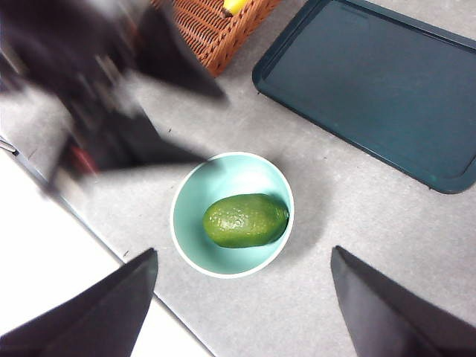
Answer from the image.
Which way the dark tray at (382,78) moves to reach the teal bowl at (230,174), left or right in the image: left.
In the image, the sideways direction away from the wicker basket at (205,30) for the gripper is right.
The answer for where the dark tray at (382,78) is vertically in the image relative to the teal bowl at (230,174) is up.
